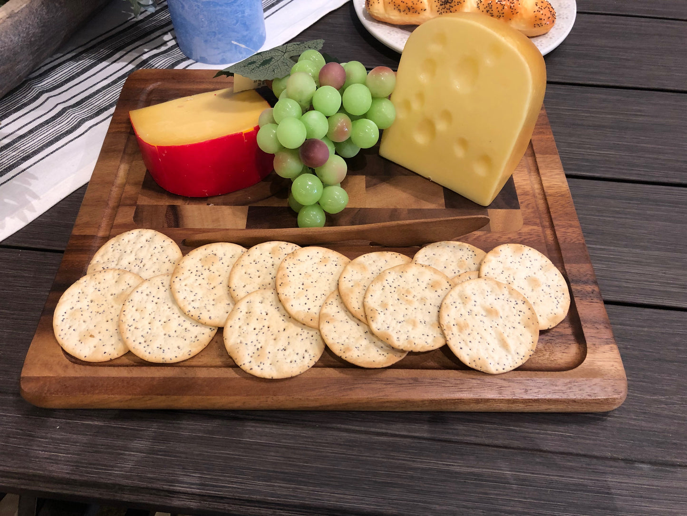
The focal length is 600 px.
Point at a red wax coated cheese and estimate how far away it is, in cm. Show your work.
Pixel: (202, 142)
Opposite edges: (138, 141), (273, 156)
Span in the image = √((273 - 138)² + (156 - 141)²) = 136 px
True span ≈ 10.7 cm
Distance from the camera = focal length · true span / span in the image = 600 · 10.7 / 136 = 47.2 cm
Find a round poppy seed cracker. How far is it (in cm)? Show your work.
Pixel: (270, 338)
Opposite edges: (230, 313), (313, 364)
Span in the image = √((313 - 230)² + (364 - 313)²) = 97 px
True span ≈ 6.4 cm
Distance from the camera = focal length · true span / span in the image = 600 · 6.4 / 97 = 39.6 cm
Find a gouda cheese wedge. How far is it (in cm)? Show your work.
Pixel: (466, 103)
Opposite edges: (448, 186), (484, 14)
Span in the image = √((484 - 448)² + (186 - 14)²) = 176 px
True span ≈ 13.2 cm
Distance from the camera = focal length · true span / span in the image = 600 · 13.2 / 176 = 45.0 cm
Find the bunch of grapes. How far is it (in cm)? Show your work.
Pixel: (324, 128)
Opposite edges: (299, 226), (351, 61)
Span in the image = √((351 - 299)² + (226 - 61)²) = 173 px
True span ≈ 12.9 cm
Distance from the camera = focal length · true span / span in the image = 600 · 12.9 / 173 = 44.7 cm
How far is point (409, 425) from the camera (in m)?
0.38
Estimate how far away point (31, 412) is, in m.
0.39
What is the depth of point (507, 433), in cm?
37.9
